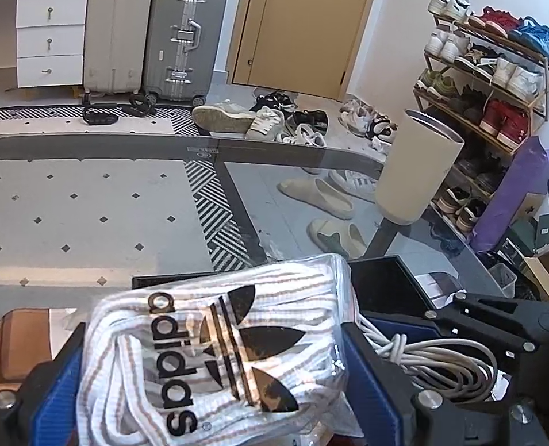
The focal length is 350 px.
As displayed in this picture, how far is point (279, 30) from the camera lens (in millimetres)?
2057

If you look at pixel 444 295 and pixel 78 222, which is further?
pixel 444 295

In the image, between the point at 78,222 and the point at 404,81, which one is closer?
the point at 78,222

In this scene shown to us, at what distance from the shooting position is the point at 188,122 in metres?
1.54

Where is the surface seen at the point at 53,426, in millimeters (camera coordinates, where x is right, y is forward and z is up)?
(-51, 62, -49)

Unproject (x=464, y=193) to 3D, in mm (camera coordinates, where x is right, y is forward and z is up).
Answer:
(907, 1497, 142)

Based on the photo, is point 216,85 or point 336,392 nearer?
point 336,392

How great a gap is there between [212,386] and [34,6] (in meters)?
1.75

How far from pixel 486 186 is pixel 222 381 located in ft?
5.10

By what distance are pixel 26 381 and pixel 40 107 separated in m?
1.76

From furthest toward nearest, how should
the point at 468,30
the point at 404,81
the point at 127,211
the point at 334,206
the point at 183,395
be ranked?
the point at 404,81 → the point at 468,30 → the point at 334,206 → the point at 127,211 → the point at 183,395

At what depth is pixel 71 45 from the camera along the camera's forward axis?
1.29 meters

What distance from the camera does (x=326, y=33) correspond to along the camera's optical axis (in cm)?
216.5

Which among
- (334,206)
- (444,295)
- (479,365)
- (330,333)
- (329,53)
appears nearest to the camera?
(330,333)

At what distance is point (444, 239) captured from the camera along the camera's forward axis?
0.44 meters

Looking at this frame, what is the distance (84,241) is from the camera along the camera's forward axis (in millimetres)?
263

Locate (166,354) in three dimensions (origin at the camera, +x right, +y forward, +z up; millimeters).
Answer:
(-29, 89, -36)

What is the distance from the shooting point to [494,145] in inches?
49.41

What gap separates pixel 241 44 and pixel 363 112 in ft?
2.85

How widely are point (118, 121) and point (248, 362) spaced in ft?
5.01

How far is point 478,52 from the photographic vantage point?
1264 mm

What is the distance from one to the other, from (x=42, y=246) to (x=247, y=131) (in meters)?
1.35

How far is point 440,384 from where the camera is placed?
0.16 metres
